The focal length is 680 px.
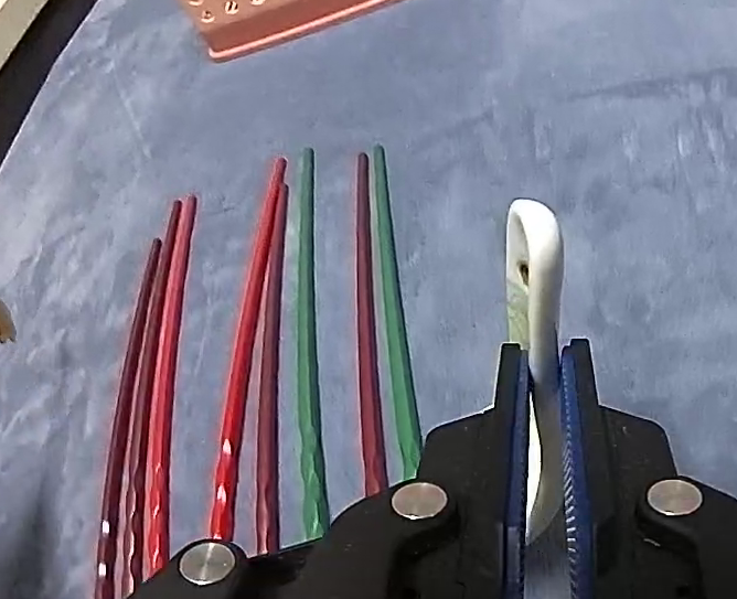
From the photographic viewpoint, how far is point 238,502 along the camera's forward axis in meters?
0.251

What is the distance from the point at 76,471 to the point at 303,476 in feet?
0.435

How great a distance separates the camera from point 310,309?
0.276m

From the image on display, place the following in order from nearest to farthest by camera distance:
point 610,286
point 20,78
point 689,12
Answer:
point 610,286 < point 689,12 < point 20,78

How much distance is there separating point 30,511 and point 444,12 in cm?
33.7

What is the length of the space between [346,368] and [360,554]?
190 millimetres

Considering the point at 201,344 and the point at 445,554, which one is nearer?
the point at 445,554

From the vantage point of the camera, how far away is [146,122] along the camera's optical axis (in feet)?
1.367

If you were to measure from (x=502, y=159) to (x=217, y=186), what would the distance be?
0.503ft

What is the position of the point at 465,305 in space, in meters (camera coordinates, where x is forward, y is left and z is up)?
(0.248, -0.035, -0.002)

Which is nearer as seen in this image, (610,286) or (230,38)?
(610,286)

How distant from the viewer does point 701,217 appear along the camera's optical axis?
0.220 metres

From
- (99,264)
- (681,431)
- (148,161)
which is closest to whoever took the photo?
(681,431)

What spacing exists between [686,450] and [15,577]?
30.5 centimetres

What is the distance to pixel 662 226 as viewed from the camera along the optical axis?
0.225 m

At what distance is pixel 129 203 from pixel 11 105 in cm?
33.5

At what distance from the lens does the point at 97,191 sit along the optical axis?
40.2 centimetres

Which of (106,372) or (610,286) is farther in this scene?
(106,372)

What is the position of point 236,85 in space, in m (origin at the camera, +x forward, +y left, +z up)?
(0.390, 0.083, 0.123)

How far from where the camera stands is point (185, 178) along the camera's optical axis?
364mm

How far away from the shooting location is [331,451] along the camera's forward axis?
0.800 ft

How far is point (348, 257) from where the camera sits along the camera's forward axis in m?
0.285

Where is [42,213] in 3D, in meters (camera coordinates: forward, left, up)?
(0.423, 0.224, 0.048)
